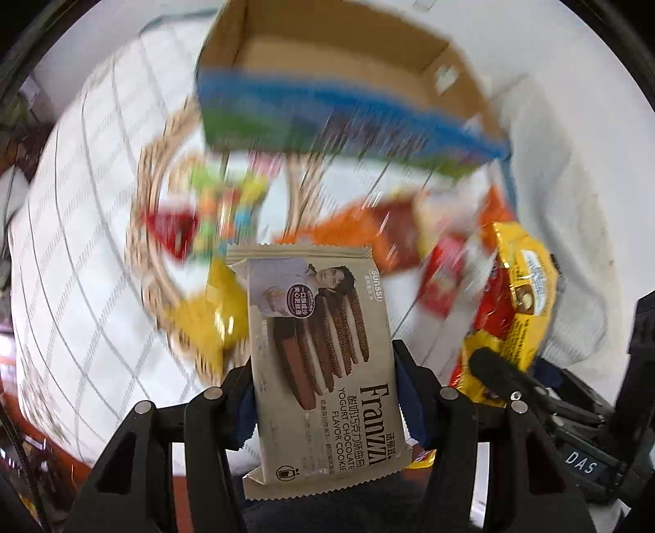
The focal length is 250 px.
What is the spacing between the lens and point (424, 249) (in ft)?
0.83

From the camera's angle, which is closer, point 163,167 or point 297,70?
point 163,167

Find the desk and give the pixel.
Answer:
(82, 263)

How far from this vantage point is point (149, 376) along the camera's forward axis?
0.586ft

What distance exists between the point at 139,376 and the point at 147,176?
189 millimetres

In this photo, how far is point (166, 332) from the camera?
0.625 ft

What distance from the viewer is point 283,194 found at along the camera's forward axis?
0.21 m

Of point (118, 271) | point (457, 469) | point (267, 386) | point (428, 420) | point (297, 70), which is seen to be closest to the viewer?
point (457, 469)

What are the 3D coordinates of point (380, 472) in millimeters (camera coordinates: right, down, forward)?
(22, 83, 82)

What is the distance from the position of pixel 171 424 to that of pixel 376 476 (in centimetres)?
8.3

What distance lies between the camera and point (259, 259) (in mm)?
107

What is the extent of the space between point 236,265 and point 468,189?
31.4cm

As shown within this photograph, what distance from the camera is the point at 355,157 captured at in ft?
0.76

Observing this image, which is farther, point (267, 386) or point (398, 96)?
point (398, 96)

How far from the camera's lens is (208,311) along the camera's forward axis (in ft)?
0.63

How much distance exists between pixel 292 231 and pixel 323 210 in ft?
0.11

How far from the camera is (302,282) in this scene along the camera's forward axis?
107 millimetres

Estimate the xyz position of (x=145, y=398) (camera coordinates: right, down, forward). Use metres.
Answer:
(-0.175, 0.116, 0.173)
